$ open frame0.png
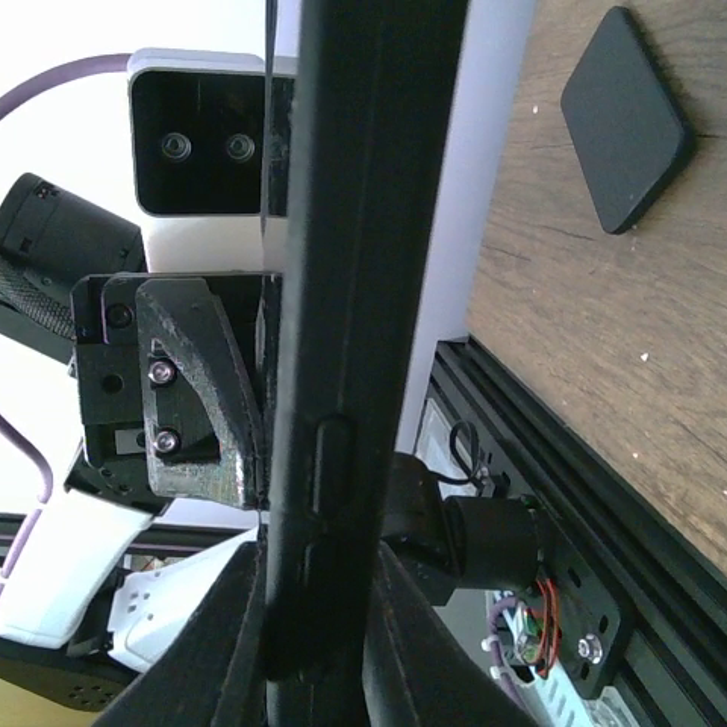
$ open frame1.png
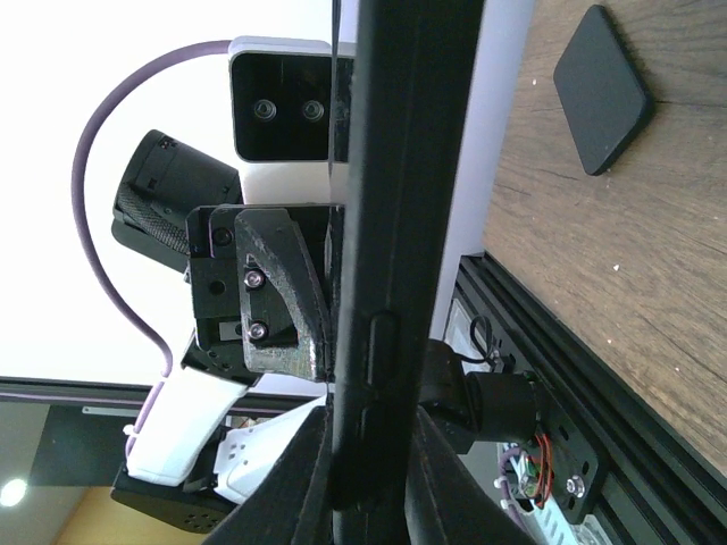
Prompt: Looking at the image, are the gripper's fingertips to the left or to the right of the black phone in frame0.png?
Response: left

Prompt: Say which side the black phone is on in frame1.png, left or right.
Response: right

